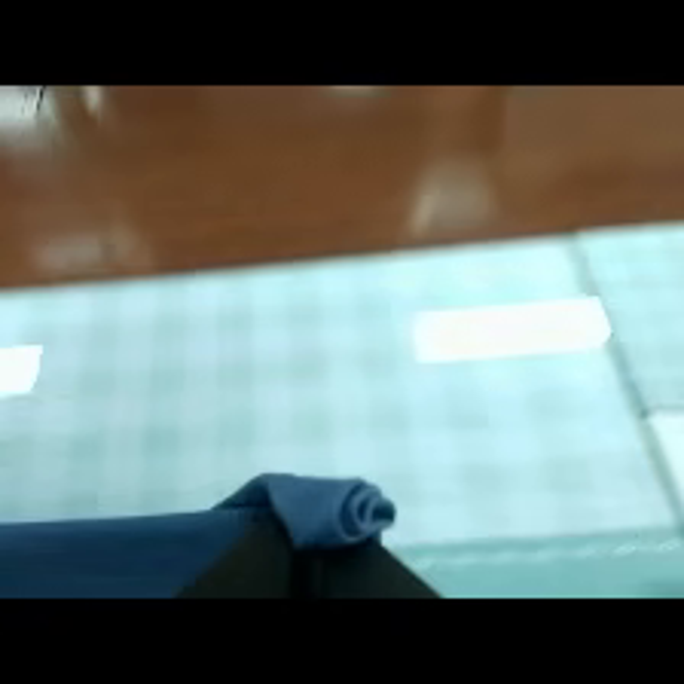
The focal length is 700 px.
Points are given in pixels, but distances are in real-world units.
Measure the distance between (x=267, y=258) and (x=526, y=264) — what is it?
0.316 meters

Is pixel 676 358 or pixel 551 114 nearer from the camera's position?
pixel 676 358

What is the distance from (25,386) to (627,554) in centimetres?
64.9

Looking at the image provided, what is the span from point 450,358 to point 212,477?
290 mm

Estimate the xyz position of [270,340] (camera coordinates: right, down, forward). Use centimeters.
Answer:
(-3.1, -4.6, 80.9)

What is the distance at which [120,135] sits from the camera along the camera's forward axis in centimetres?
105.2

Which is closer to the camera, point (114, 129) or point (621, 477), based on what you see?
point (621, 477)

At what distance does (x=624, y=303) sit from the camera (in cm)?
79.2

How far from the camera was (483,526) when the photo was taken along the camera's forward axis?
654 mm

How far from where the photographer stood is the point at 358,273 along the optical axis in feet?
2.803

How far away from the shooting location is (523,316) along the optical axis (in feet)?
2.611

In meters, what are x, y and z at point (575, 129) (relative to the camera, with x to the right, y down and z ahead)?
(0.383, -0.344, 0.965)

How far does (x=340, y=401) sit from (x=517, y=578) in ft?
0.820

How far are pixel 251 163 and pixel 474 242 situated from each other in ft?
1.111

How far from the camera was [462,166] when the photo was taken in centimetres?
94.5

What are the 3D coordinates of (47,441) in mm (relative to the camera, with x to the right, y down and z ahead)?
(-269, 66, 755)

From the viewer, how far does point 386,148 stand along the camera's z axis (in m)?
0.981

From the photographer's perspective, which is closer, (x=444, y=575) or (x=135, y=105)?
(x=444, y=575)

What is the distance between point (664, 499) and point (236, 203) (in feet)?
2.046

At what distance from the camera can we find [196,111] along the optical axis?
1069mm

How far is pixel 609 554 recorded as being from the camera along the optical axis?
0.633 m
